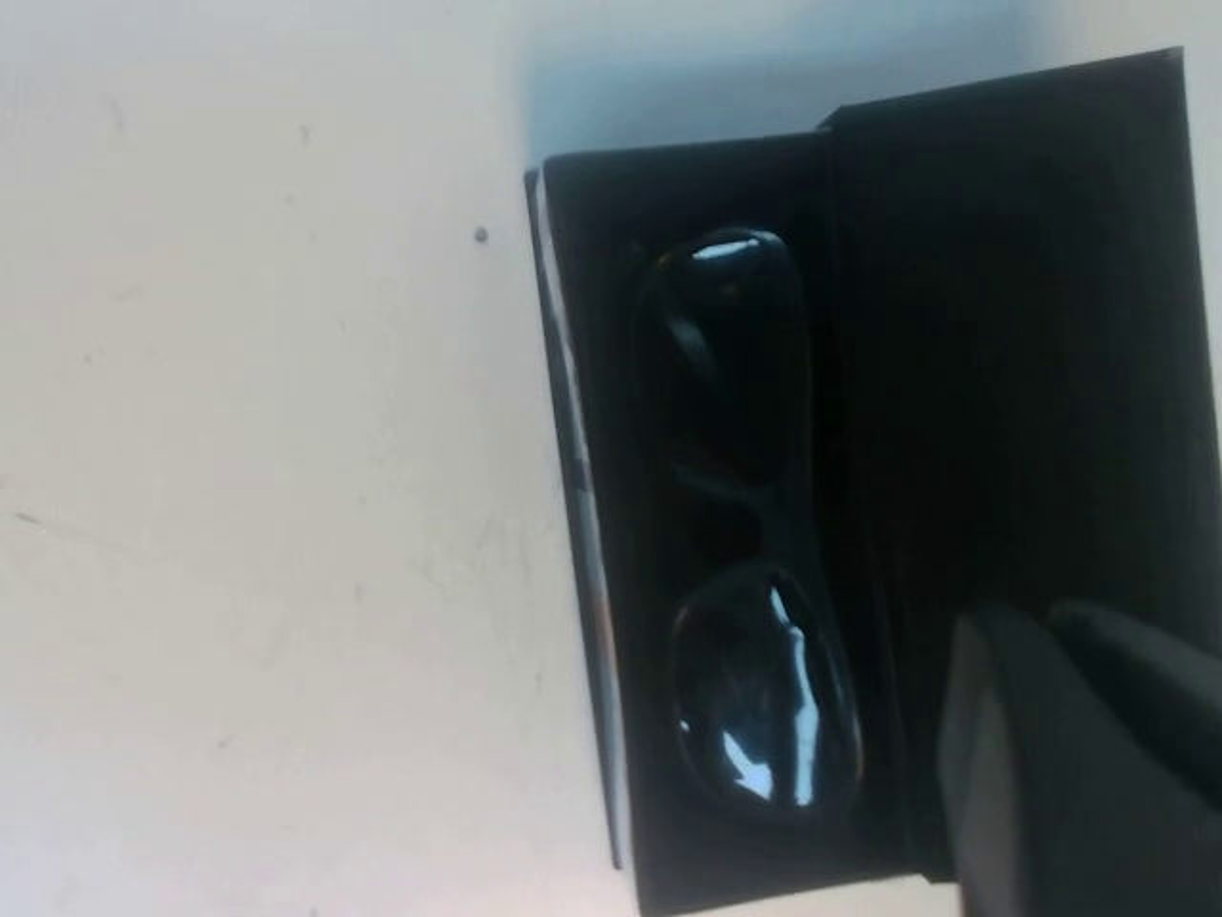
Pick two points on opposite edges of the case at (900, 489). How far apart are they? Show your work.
Actual size ≈ 16.9 cm
Opposite edges: (851, 106), (950, 877)
Apparent size = √((950 − 851)² + (877 − 106)²) = 777 px
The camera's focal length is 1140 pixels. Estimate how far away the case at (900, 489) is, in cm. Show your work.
Distance from the camera = focal length × actual size ÷ apparent size = 1140 × 16.9 ÷ 777 = 24.8 cm
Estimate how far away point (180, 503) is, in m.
0.265
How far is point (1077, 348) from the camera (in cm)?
23.8
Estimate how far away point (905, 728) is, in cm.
25.1
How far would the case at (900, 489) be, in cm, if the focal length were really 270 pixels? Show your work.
Distance from the camera = focal length × actual size ÷ apparent size = 270 × 16.9 ÷ 777 = 5.9 cm
